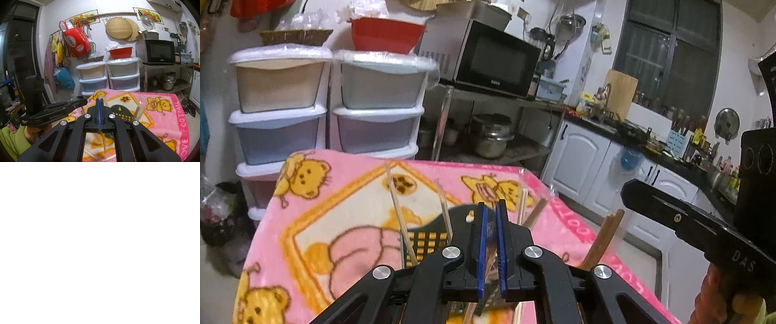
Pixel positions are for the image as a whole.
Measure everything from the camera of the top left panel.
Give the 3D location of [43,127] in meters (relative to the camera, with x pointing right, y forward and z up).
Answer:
(-0.118, 0.107, -0.097)

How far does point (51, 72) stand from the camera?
1119mm

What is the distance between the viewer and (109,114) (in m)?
0.087

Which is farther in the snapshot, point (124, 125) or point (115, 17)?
point (115, 17)

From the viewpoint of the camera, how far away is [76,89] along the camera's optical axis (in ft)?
4.250

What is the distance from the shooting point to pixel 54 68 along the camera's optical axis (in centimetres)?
111.7

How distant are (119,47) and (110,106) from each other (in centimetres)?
70.4

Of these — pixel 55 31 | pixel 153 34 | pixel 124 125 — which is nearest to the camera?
pixel 124 125

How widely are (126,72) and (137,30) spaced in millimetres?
715

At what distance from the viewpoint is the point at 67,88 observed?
116.2 centimetres

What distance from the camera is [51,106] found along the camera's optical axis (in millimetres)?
173

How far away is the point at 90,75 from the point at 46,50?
40.38 inches

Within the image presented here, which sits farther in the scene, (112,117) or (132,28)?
(132,28)

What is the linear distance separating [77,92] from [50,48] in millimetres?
951

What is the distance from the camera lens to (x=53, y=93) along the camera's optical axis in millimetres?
1352

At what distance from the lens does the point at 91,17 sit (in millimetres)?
879

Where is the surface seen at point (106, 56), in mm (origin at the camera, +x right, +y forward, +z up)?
(103, 1037, 367)
